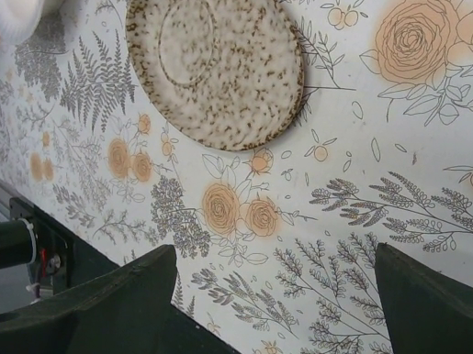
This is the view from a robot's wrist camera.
Does the TCP fall short of the speckled beige plate at pixel (x=214, y=45) after 10cm along its heading?
Answer:
Yes
what's the side-to-side gap from the fingers to the speckled beige plate at pixel (x=214, y=45)
Tell me briefly.
Answer:
4.4cm to the left, roughly.
